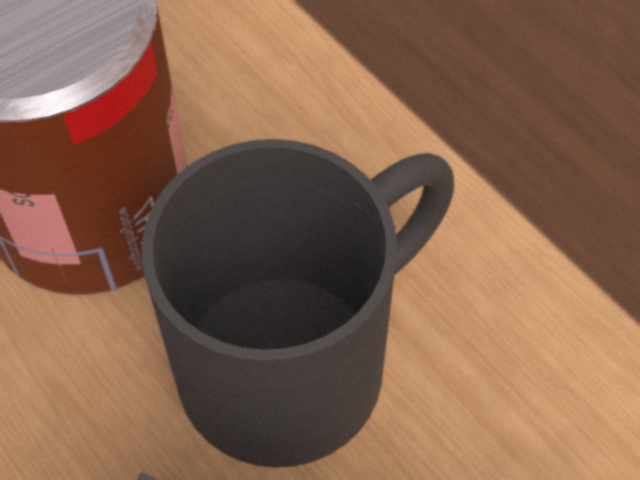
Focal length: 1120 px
Query: The mug @ (x=283, y=284) closer than the point at (x=367, y=358)?
A. No B. Yes
Result: A. No
Query: What distance is the point at (x=333, y=68) from the camera at?
A. 444mm B. 273mm
Result: A. 444mm
Query: Which of the point at (x=377, y=167) and the point at (x=229, y=162) is at the greater distance from the camera?
A. the point at (x=377, y=167) B. the point at (x=229, y=162)
Result: A. the point at (x=377, y=167)
Query: For this image, is the point at (x=133, y=283) less than 800mm away from the camera?
A. Yes B. No
Result: A. Yes
Query: What distance is there between the point at (x=333, y=68) and the mug @ (x=283, y=284)?
A. 70mm B. 101mm
Result: B. 101mm
Query: Judging from the image, how far is the point at (x=229, y=162) from the point at (x=367, y=358)?
A. 69mm B. 33mm
Result: A. 69mm
Query: please estimate depth for the point at (x=13, y=267)
A. 187mm B. 90mm C. 801mm D. 387mm
Result: D. 387mm
Query: Distance, the point at (x=13, y=267) to the point at (x=377, y=167)?
A. 137mm B. 64mm
Result: A. 137mm
